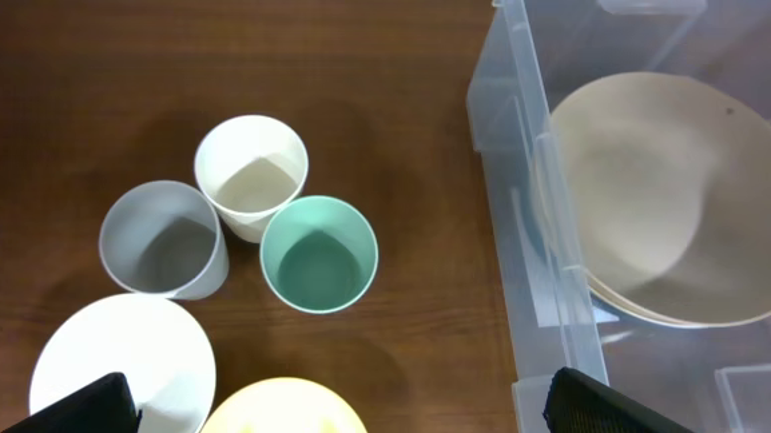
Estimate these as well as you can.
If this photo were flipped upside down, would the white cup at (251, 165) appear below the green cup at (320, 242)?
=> Yes
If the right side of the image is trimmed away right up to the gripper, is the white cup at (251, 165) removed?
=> No
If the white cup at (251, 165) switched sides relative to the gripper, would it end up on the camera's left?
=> No
